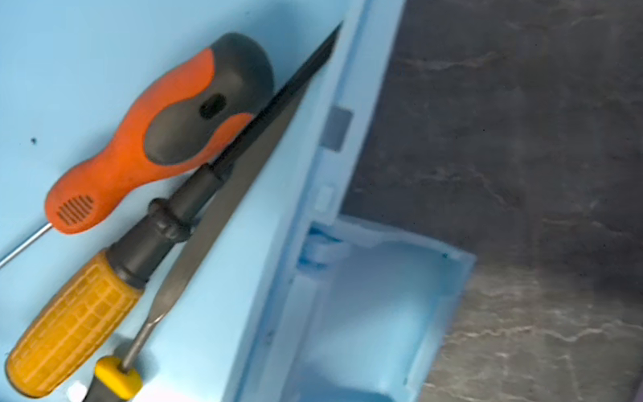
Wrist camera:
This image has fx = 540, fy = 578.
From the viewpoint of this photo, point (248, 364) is 4.0 inches away.
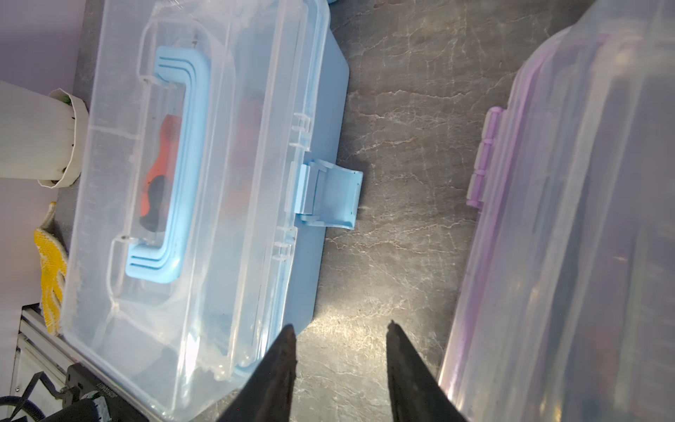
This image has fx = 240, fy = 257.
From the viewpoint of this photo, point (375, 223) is 8.4 inches away.
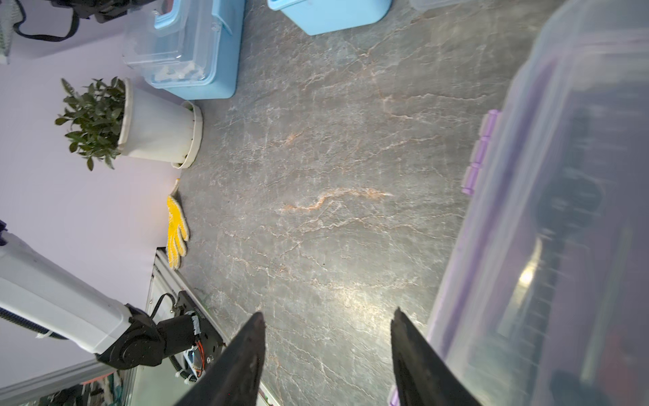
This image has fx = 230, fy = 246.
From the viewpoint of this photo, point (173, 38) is 15.4 inches away.
